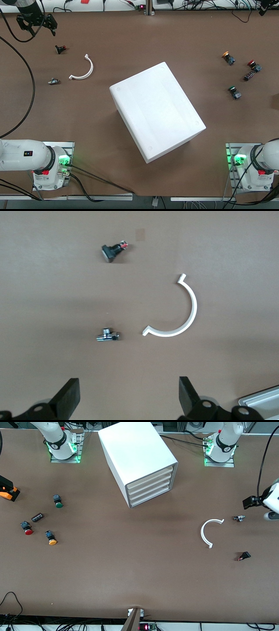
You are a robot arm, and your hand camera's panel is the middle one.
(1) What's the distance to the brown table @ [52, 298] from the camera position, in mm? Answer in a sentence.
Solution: Looking through the camera, the brown table @ [52, 298] is about 475 mm away.
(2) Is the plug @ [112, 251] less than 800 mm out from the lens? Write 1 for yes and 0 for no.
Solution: 1
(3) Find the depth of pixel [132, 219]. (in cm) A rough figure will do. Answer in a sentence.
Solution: The distance from the camera to pixel [132, 219] is 42 cm.
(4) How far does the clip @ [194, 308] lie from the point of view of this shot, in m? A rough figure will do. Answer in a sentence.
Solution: Measured from the camera, the clip @ [194, 308] is 0.44 m away.
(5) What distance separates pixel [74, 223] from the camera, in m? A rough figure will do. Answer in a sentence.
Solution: In this image, the depth of pixel [74, 223] is roughly 0.43 m.
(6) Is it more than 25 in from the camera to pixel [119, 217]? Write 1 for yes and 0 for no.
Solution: 0
